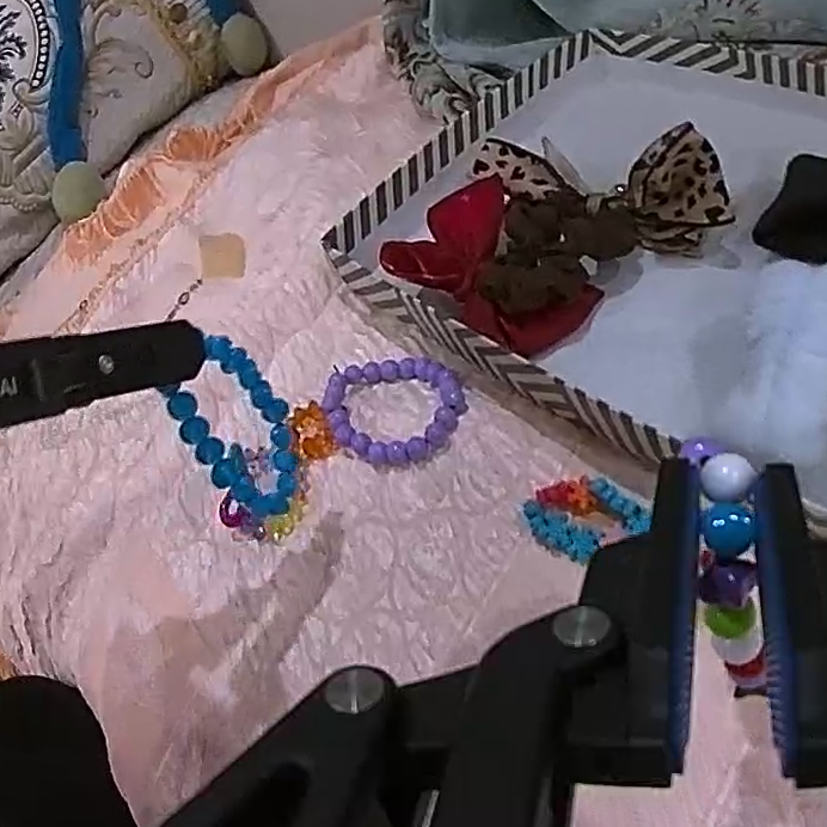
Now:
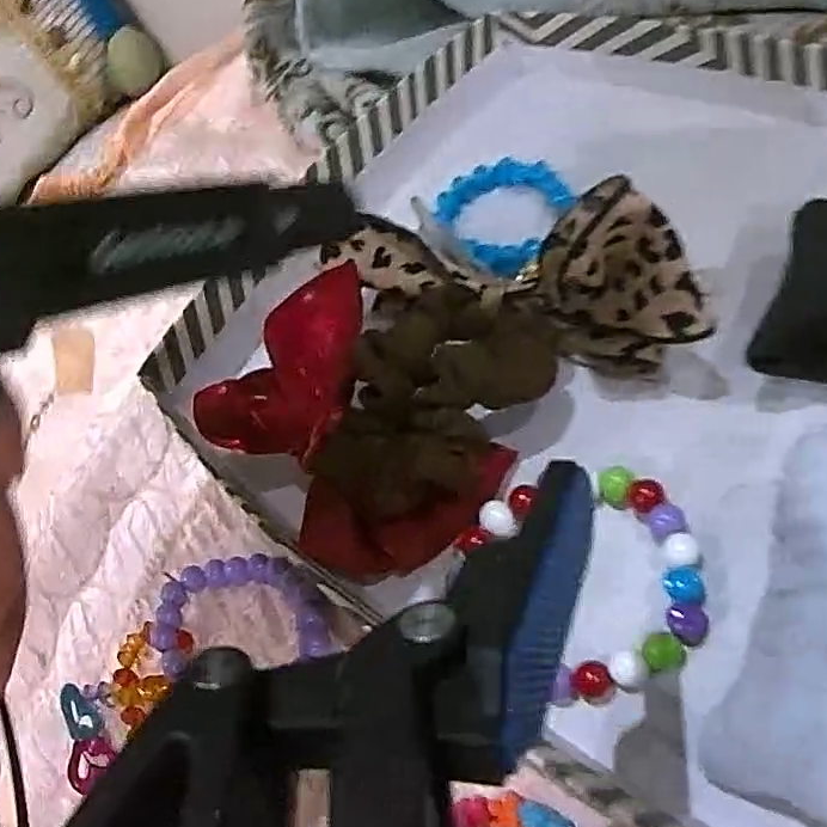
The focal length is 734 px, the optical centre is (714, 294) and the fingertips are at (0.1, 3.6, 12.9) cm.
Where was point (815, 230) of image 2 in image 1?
[801, 171]
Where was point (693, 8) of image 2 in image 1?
[733, 37]
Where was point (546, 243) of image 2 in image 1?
[634, 166]
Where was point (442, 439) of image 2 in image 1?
[560, 269]
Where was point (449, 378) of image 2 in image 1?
[567, 235]
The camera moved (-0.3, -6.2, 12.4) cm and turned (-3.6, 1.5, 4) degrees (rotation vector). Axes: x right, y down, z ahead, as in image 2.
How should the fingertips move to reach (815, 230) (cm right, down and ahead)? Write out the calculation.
Same point in image 1: (801, 171)
Lens distortion: small
With the camera's turn undone = (801, 171) rotated by (3.6, -1.5, -4) degrees = (772, 118)
Disparity in y = 118 - 230 = -112 px
Pixels from centre = 118 - 294 = -176 px
Depth = (focal length * move down - pixels from centre * move ahead) / disparity = (734 * (-6.2) - (-176) * 12.4) / (-112) = (-4550.8 - (-2182.4)) / (-112) = -2368.4 / (-112) = 21.1 cm
Right of the camera = (x - centre x) * depth / focal length = (815 - 714) * 21.1 / 734 = 2.9 cm
Down from the camera = (y - centre y) * depth / focal length = (230 - 294) * 21.1 / 734 = -1.8 cm
Offset = (right, down, depth) - fingertips = (2.9, -1.8, 21.1) - (0.1, 3.6, 12.9) = (2.8, -5.4, 8.2) cm
Is that point where the fingertips would close? no
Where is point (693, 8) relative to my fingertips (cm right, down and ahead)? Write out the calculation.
Same point in image 1: (733, 37)
Lens distortion: small
With the camera's turn undone = (733, 37) rotated by (3.6, -1.5, -4) degrees = (694, -16)
Disparity in y = -16 - 8 = -24 px
Pixels from centre = -16 - 294 = -310 px
Depth = (focal length * move down - pixels from centre * move ahead) / disparity = (734 * (-6.2) - (-310) * 12.4) / (-24) = (-4550.8 - (-3844)) / (-24) = -706.8 / (-24) = 29.4 cm
Right of the camera: about -0.9 cm
Down from the camera: about -12.1 cm
Offset = (right, down, depth) - fingertips = (-0.9, -12.1, 29.4) - (0.1, 3.6, 12.9) = (-1.0, -15.7, 16.5) cm
Is that point where the fingertips would close? no
